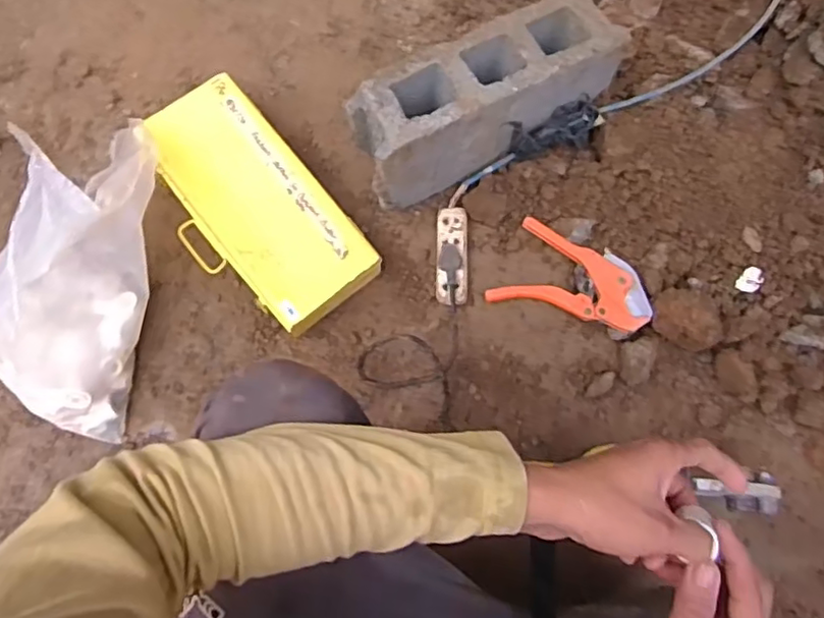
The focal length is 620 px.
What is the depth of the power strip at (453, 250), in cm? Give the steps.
Endpoints: (452, 205), (452, 307)
Actual span: about 14.9 cm
Apparent span = 307 - 205 = 102 px
Distance from the camera = focal length * actual span / apparent span = 620 * 14.9 / 102 = 90.6 cm
